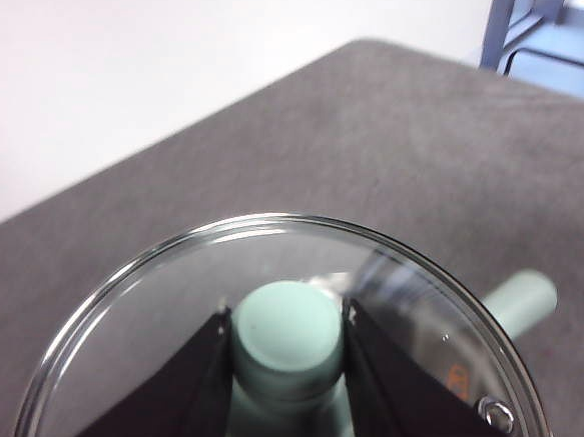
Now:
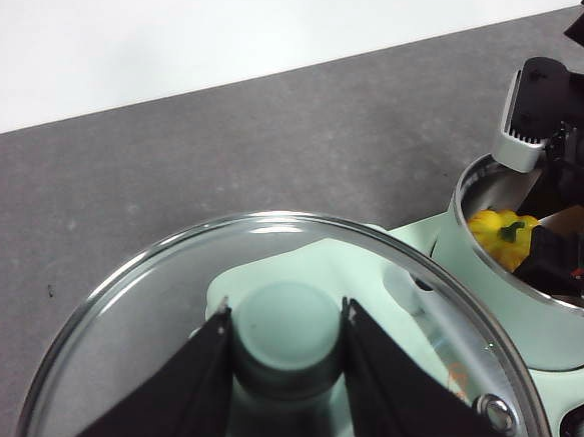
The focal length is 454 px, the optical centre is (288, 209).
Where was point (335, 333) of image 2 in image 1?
moved
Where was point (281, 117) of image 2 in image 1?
[20, 281]
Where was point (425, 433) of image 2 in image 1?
on the gripper
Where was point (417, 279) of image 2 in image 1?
moved
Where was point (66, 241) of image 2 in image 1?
out of view
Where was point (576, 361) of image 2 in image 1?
out of view
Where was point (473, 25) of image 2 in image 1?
[243, 93]
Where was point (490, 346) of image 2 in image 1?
moved
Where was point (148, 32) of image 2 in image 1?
out of view
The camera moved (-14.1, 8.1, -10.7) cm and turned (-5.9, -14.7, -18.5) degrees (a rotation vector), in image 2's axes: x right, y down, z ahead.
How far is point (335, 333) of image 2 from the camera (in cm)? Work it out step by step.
Same point in image 1: it moved, so can't triangulate
Depth by eye ≈ 10.9 cm
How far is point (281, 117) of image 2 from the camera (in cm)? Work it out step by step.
Same point in image 1: (20, 281)
Lens distortion: small
Corrected for the turn = (20, 281) rotated by (5.9, 14.7, 18.5) degrees = (157, 168)
Shift in x = 157 - 281 = -124 px
Pixels from centre = 157 - 288 = -131 px
Depth = (focal length · move right - pixels from centre · move ahead) / shift = (454 · (-14.1) - (-131) · (-10.7)) / (-124) = (-6401.4 - 1401.7) / (-124) = -7803.1 / (-124) = 62.9 cm
